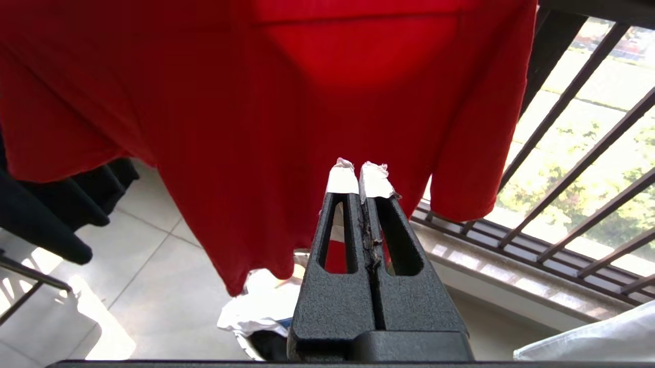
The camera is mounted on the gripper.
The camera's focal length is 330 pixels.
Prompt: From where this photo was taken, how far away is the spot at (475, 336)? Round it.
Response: 115 cm

